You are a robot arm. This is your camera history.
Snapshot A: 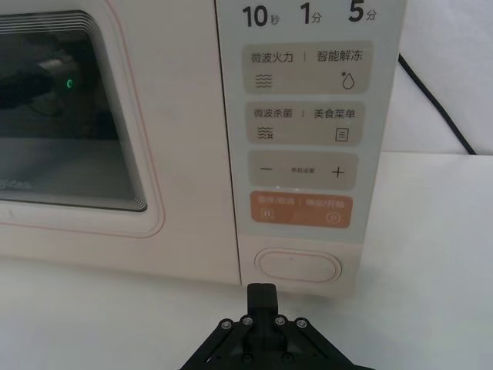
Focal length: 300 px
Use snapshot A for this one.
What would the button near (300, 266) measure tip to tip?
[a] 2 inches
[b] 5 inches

[a]

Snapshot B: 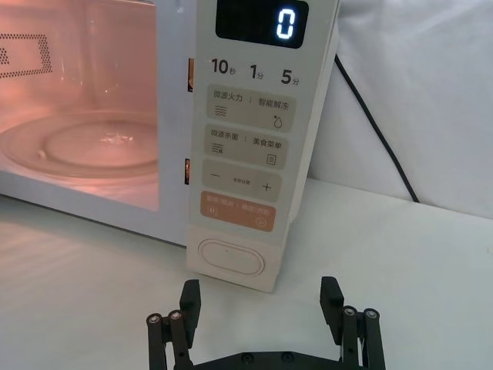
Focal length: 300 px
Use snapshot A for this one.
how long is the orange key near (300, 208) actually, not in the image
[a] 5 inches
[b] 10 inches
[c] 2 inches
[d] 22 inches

[c]

